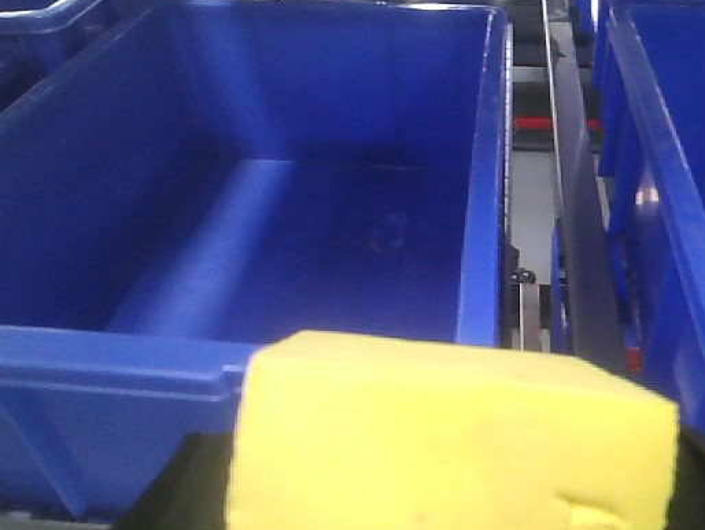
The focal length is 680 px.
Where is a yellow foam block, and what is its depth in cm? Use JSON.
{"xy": [446, 494], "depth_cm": 7.8}
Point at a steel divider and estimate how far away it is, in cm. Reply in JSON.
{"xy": [583, 260], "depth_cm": 56.1}
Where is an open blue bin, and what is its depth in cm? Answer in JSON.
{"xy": [317, 219], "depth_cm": 66.6}
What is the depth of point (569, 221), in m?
0.604
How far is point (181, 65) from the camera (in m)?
0.683
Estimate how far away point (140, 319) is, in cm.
55.8
